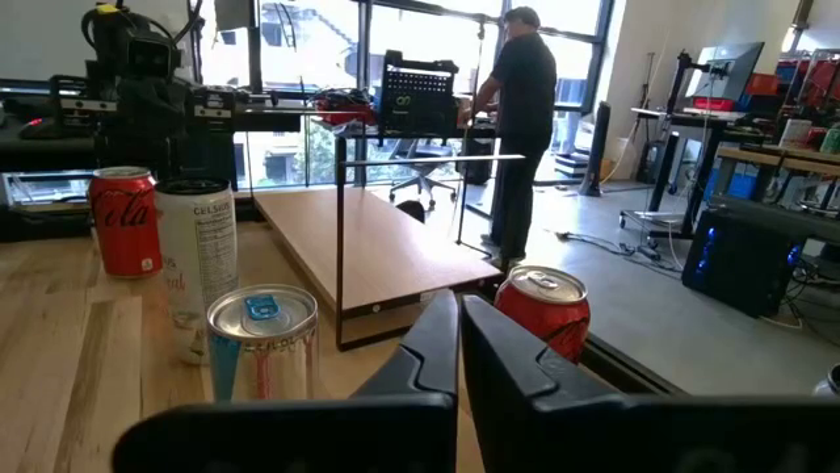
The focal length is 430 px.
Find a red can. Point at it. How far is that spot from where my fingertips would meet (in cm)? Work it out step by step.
Where the fingertips would meet: pixel (468, 310), depth ~ 10.9 cm
Red can: pixel (121, 191), depth ~ 45.9 cm
Forward = object depth - fingertip depth = 45.9 - 10.9 = 35.0 cm
Right of the fingertips ~ -34.3 cm
Down from the fingertips ~ -6.9 cm
Total distance = sqrt(forward**2 + right**2 + down**2) = sqrt(35.0**2 + (-34.3)**2 + (-6.9)**2) = 49.5 cm
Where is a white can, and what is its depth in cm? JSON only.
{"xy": [193, 201], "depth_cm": 31.3}
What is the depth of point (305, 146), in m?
3.211
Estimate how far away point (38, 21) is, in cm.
224.4
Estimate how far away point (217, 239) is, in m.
0.332
